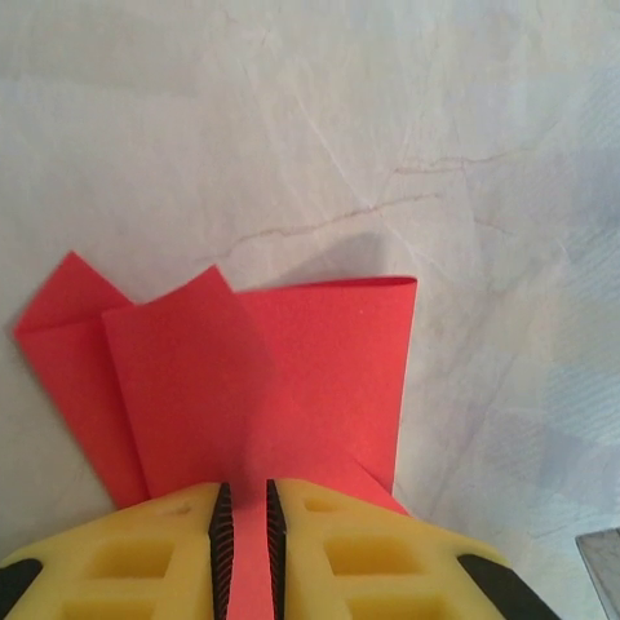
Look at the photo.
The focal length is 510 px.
Input: Is 4 centimeters more than the distance from the fingertips to the paper plane at (x=225, y=375)?
Output: Yes.
